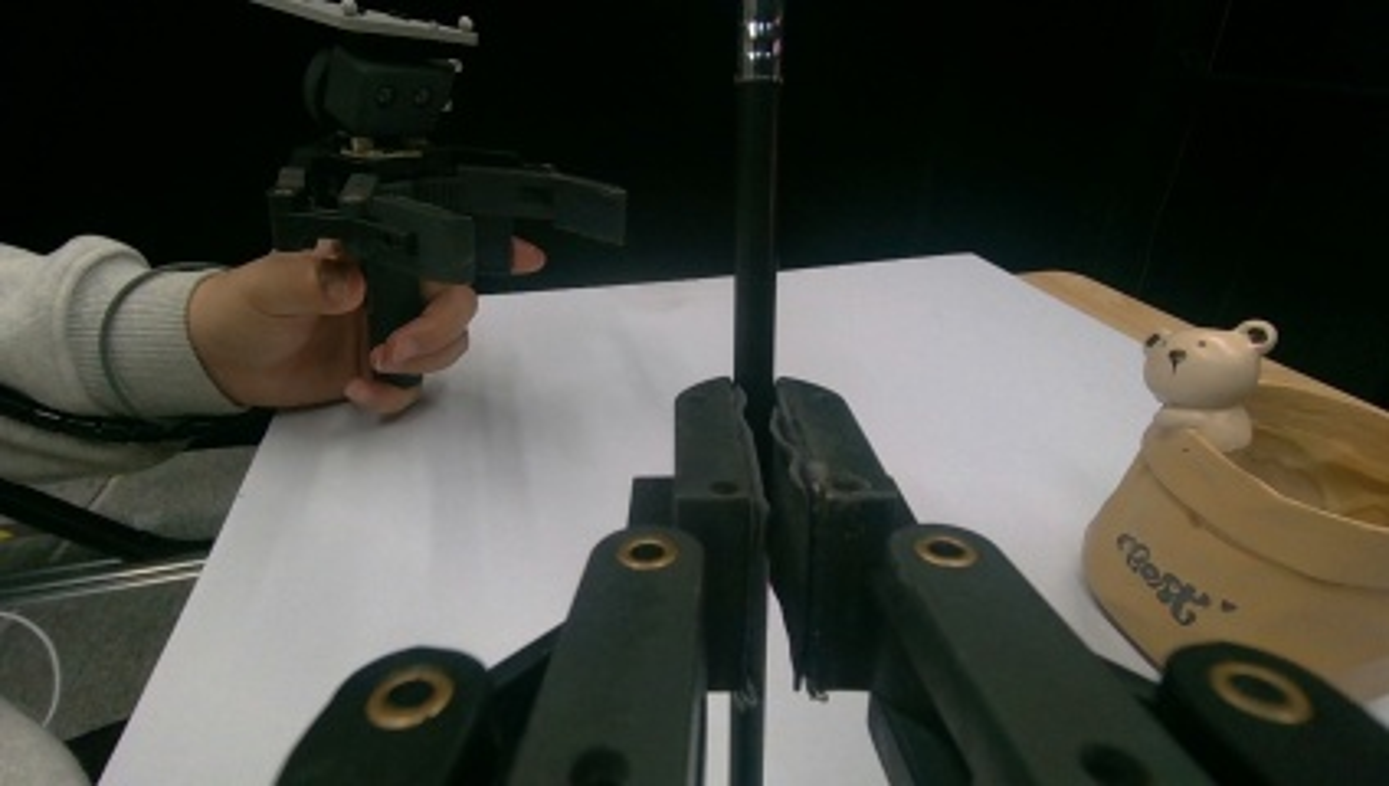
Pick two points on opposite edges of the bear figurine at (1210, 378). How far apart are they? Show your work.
Actual size ~ 3.2 cm
Edges: (1210, 329), (1210, 440)
Size in pixels = 440 - 329 = 111 px
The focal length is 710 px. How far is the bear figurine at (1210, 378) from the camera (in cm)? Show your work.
Distance from the camera = focal length * actual size / size in pixels = 710 * 3.2 / 111 = 20.5 cm
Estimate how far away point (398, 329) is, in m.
0.331
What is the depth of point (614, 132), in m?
0.925
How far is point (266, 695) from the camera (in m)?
0.212
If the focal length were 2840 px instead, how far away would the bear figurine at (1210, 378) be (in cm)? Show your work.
Distance from the camera = focal length * actual size / size in pixels = 2840 * 3.2 / 111 = 81.9 cm
